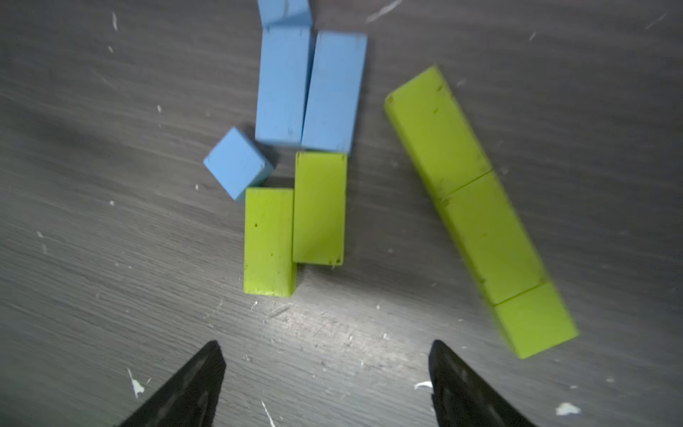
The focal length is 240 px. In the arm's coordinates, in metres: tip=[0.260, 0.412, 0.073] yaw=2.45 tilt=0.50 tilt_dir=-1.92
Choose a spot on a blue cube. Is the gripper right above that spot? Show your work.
Blue cube: at (238, 163)
Where the gripper would land: (348, 302)
Offset right in the picture: about -0.065 m
Offset up in the picture: about 0.080 m
Picture right, in the arm's axes = (cos(yaw), sin(yaw)) = (cos(2.45), sin(2.45)) = (-0.770, 0.638)
Picture up, in the arm's axes = (-sin(yaw), cos(yaw)) = (-0.638, -0.770)
Move = offset right * picture right + offset up * picture up = -0.065 * (-0.770, 0.638) + 0.080 * (-0.638, -0.770) = (-0.001, -0.103) m
Target = tip + move = (0.260, 0.412) + (-0.001, -0.103) = (0.259, 0.309) m
Length of the move = sqrt((-0.001)^2 + (-0.103)^2) = 0.103 m
Lined up (within 0.02 m)? 0.103 >= 0.02, so no
